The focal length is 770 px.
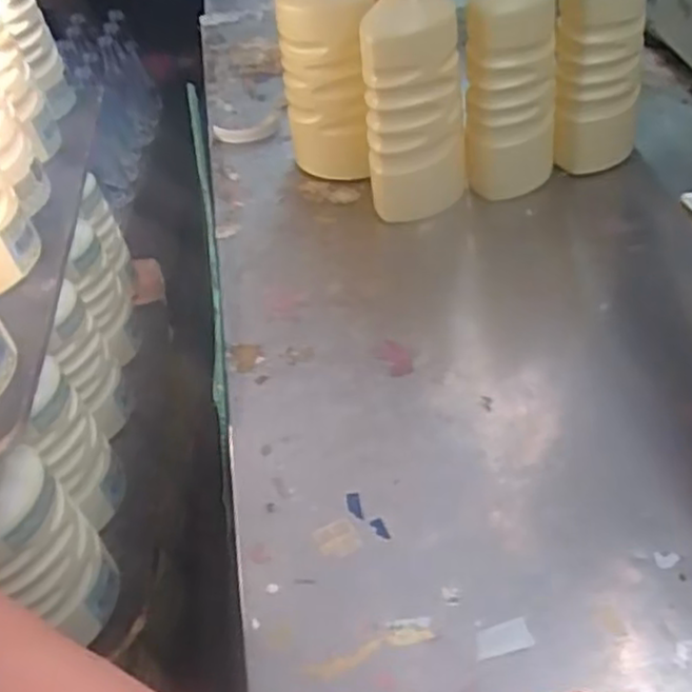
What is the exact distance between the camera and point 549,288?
1.966 feet

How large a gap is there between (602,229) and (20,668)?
0.532 m

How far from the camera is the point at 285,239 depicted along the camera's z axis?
2.217 ft

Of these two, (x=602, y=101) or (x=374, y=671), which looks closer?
(x=374, y=671)

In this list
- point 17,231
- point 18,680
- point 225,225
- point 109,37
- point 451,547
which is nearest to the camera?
point 18,680

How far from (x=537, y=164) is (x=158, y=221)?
803 mm

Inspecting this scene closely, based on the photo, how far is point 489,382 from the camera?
0.521m

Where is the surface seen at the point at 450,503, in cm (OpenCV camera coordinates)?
(6.1, 9.1, 45.6)

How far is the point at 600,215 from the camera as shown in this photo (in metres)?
0.659

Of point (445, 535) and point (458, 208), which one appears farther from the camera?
point (458, 208)

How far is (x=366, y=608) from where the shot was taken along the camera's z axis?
413 millimetres

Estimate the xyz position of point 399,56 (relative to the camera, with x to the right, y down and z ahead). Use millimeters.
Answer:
(42, -226, 582)

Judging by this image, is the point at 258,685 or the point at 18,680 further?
the point at 258,685

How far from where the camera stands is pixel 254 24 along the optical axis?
3.426ft

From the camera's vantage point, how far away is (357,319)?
1.945 ft

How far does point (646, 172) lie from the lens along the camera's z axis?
2.329 ft

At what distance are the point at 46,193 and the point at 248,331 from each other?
281mm

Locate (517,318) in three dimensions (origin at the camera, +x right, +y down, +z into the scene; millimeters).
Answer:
(130, -21, 576)

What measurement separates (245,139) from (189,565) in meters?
0.526

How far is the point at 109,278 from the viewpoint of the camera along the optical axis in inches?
35.62

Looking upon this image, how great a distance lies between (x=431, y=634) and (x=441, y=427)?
13.9cm

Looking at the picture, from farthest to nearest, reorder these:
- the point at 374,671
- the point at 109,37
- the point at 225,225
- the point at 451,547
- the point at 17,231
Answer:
the point at 109,37 > the point at 225,225 > the point at 17,231 > the point at 451,547 > the point at 374,671

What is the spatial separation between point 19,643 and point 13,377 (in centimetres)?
27.9
